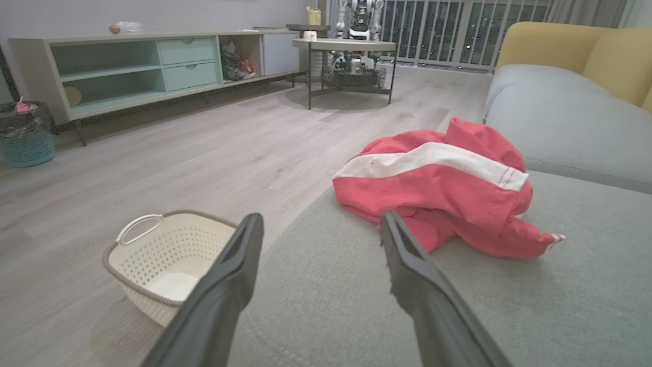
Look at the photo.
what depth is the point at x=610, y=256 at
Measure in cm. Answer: 29.2 cm
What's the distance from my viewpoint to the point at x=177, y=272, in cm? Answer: 74.3 cm
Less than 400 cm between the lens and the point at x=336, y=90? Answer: Yes
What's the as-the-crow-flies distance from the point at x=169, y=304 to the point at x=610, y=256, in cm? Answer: 60.4 cm
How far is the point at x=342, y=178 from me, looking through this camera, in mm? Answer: 398 mm
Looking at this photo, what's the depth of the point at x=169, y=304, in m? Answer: 0.481 m
